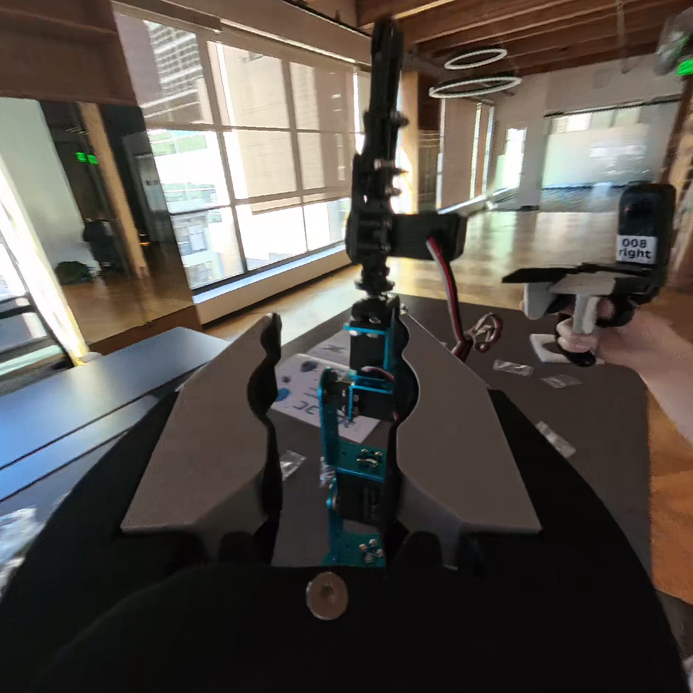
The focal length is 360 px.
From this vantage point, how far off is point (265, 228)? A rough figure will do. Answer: 4.6 meters.
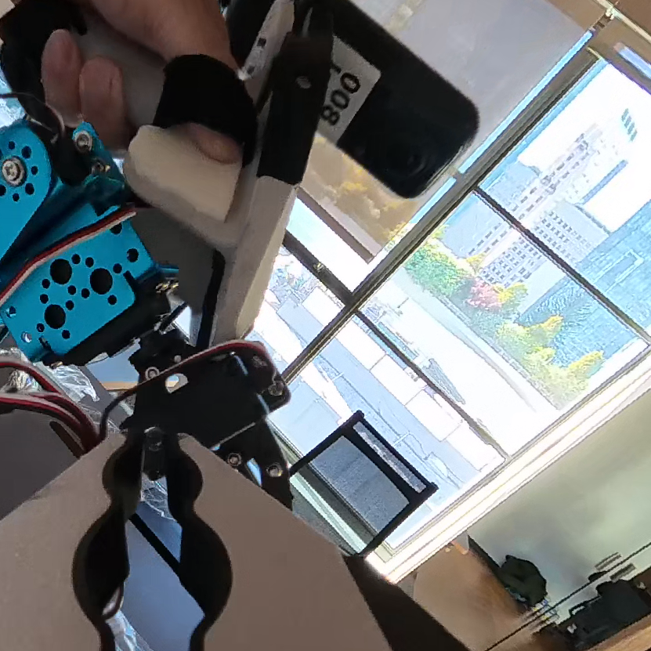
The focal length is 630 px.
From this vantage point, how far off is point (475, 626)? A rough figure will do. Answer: 3.0 meters.
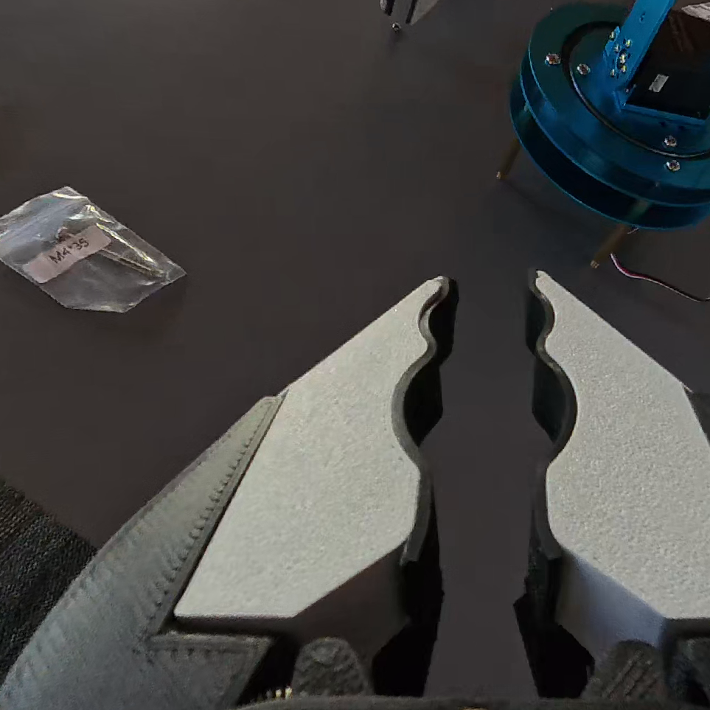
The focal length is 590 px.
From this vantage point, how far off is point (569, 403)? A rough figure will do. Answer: 0.1 meters.
